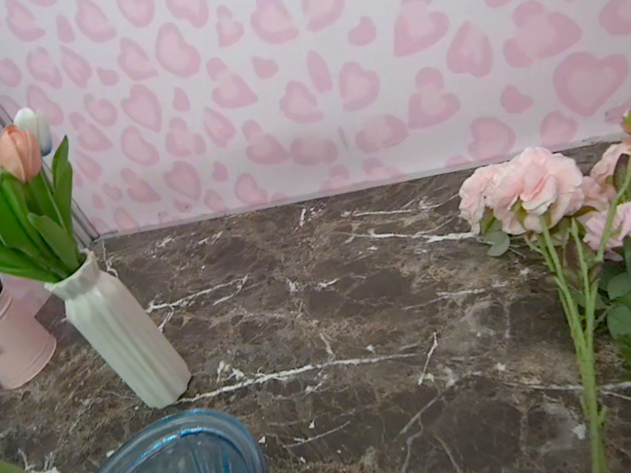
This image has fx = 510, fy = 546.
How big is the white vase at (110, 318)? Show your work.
Physical span: about 17.8 cm
Edge pixels: (70, 275), (181, 395)
Span in pixels = sqrt((181 - 70)^2 + (395 - 275)^2) = 163 px
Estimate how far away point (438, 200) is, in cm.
63.0
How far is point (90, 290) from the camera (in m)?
0.492
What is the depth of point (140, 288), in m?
0.789
